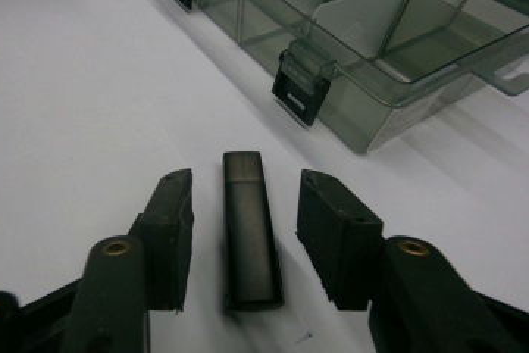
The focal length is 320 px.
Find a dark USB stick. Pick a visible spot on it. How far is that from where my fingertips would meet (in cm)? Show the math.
Where the fingertips would meet: pixel (245, 194), depth: about 11.2 cm
Dark USB stick: pixel (249, 236), depth: about 10.8 cm
Forward = object depth - fingertip depth = 10.8 - 11.2 = -0.4 cm
Right of the fingertips: about 0.1 cm
Down from the fingertips: about 1.4 cm
Total distance = sqrt(forward^2 + right^2 + down^2) = sqrt((-0.4)^2 + 0.1^2 + 1.4^2) = 1.5 cm
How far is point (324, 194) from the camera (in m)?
0.079
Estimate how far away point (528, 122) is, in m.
0.156
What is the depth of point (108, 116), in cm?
15.2
